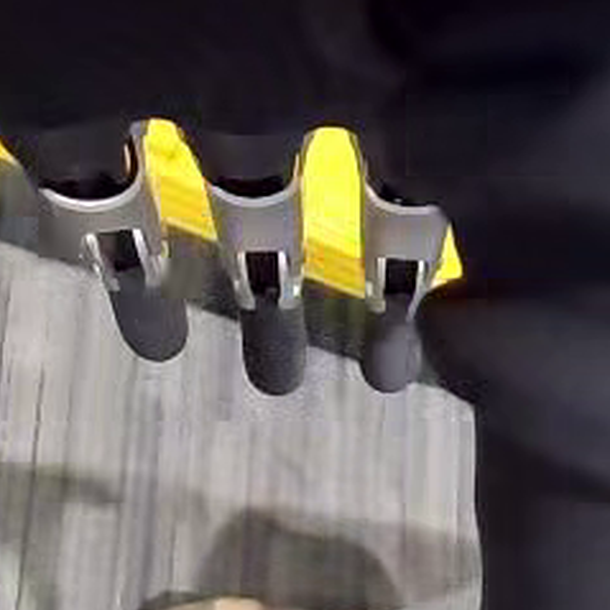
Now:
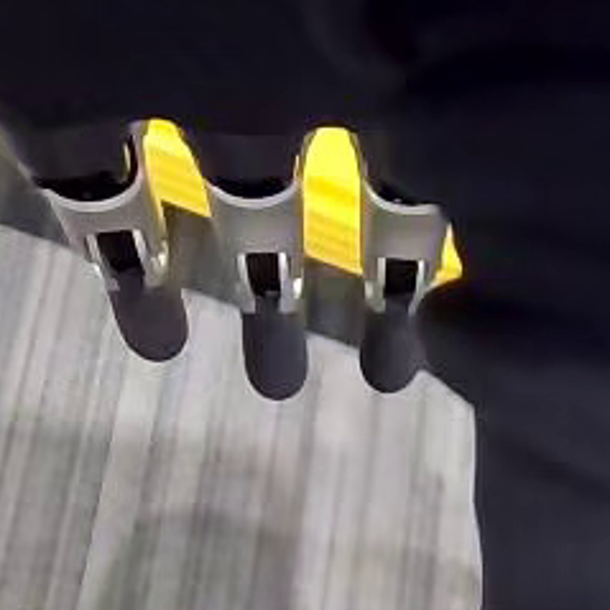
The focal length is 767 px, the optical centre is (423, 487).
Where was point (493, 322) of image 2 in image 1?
on the gripper
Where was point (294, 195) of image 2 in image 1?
on the gripper
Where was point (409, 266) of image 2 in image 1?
on the gripper
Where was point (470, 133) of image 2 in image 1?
on the gripper
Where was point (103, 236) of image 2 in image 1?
on the gripper
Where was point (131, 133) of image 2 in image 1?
on the gripper
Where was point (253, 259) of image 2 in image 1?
on the gripper
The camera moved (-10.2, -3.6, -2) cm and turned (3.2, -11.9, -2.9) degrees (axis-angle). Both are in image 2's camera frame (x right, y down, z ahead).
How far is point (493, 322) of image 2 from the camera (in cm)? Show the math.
Same point in image 1: it moves with the camera, so can't triangulate
Depth ≈ 7.2 cm
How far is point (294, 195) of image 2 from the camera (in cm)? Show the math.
Same point in image 1: it moves with the camera, so can't triangulate
Depth ≈ 14.1 cm
